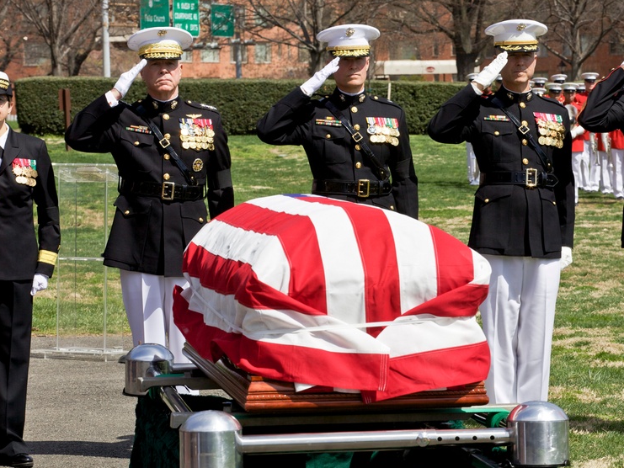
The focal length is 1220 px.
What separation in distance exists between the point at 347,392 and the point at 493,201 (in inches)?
129

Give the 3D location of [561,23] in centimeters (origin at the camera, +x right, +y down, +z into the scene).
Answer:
(920, -778, 4475)

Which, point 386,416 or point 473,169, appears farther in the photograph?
point 473,169

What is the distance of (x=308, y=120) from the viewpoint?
685 cm

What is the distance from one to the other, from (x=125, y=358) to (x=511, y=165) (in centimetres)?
271

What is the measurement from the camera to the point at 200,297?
441 centimetres

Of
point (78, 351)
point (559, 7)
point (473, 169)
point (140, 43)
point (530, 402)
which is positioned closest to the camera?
point (530, 402)

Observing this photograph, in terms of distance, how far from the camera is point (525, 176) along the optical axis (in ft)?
22.3

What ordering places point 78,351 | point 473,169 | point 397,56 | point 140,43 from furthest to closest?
1. point 397,56
2. point 473,169
3. point 78,351
4. point 140,43

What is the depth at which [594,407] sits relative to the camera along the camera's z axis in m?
7.88

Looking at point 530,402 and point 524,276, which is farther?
point 524,276

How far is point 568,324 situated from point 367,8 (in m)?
31.8

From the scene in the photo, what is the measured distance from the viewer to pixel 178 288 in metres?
5.01

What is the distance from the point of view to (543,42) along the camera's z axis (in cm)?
5178

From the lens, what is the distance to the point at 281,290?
3.66 meters

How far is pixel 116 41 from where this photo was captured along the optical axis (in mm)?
57660

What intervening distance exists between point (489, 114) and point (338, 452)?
11.5 feet

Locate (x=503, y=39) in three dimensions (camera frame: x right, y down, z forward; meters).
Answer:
(1.04, -1.05, 6.57)

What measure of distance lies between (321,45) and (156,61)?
35.0 metres

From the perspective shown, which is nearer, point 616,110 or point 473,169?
point 616,110

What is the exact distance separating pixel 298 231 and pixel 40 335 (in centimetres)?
790

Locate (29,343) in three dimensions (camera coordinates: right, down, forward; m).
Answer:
(-1.57, 0.61, 6.77)

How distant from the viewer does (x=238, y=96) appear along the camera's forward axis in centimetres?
3911
